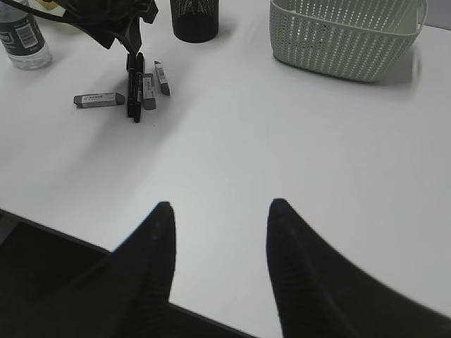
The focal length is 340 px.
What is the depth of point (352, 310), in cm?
6.2
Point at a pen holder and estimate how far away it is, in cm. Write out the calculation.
Pixel: (194, 17)
Edge pixels: (172, 21), (218, 21)
Size in the image = 218 − 172 = 46 px
Real size ≈ 7.3 cm
Depth = focal length × real size / size in the image = 340 × 7.3 / 46 = 54.0 cm
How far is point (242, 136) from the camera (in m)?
0.43
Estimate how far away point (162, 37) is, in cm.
55.9
